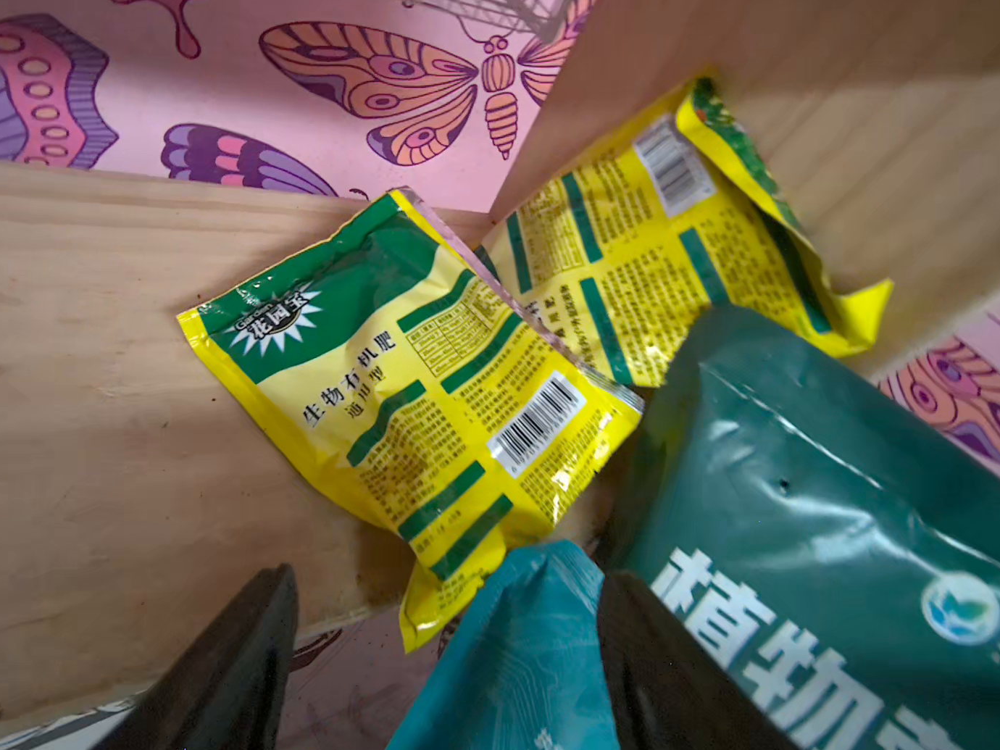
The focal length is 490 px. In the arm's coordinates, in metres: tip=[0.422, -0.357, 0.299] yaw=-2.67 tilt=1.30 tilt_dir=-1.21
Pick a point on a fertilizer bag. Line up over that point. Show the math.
Fertilizer bag: at (410, 377)
Where the gripper would land: (360, 681)
Offset right in the picture ≈ -0.001 m
Offset up in the picture ≈ 0.077 m
Picture right, in the arm's axes = (cos(yaw), sin(yaw)) = (cos(-2.67), sin(-2.67)) = (-0.891, -0.454)
Picture up, in the arm's axes = (-sin(yaw), cos(yaw)) = (0.454, -0.891)
Move = offset right × picture right + offset up × picture up = -0.001 × (-0.891, -0.454) + 0.077 × (0.454, -0.891) = (0.036, -0.068) m
Target = tip + move = (0.422, -0.357) + (0.036, -0.068) = (0.458, -0.425) m
Length of the move = √(0.036² + (-0.068)²) = 0.077 m
Lined up before the move (within 0.02 m)? 0.077 ≥ 0.02, so no
